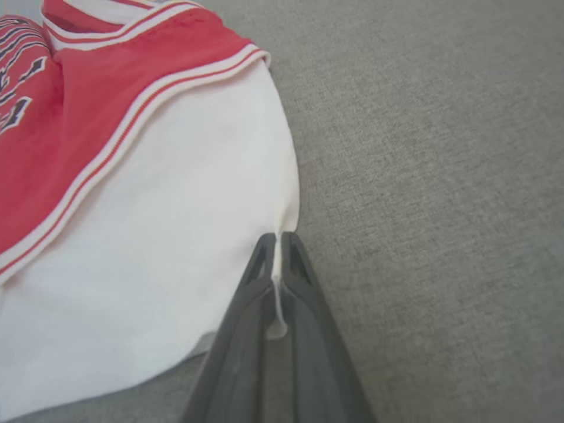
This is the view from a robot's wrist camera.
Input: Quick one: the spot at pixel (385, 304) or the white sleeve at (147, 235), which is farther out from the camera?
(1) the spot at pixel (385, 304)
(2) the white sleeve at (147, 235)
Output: 2
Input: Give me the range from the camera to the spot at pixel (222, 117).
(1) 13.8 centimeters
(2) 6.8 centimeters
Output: 1
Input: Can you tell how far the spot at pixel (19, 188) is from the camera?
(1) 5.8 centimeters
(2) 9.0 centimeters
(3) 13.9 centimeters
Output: 3
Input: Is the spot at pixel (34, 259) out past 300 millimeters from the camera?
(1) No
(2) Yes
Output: 1
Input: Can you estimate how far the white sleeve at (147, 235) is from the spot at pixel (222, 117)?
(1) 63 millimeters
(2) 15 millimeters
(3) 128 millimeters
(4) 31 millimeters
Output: 1
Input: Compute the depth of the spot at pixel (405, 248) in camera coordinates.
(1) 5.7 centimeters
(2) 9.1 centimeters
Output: 2
